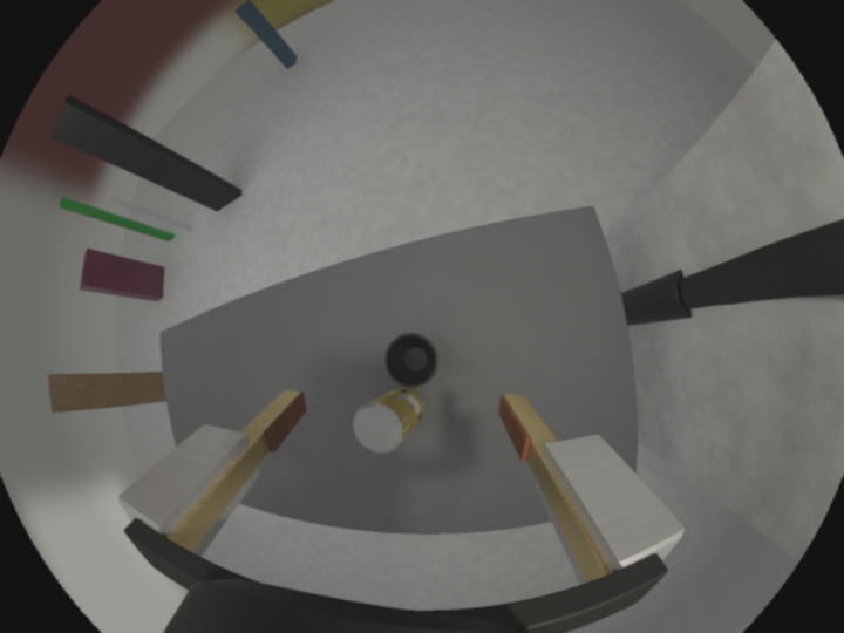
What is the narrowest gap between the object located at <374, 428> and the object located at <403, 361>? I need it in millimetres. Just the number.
7
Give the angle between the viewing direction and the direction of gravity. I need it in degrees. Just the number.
14
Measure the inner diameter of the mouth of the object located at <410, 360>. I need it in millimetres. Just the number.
73
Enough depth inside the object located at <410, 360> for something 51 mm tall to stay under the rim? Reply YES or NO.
NO
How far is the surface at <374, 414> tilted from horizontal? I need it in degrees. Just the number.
0
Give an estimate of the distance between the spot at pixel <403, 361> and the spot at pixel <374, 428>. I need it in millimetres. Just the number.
140
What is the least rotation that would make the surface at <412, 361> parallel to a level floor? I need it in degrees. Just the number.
1
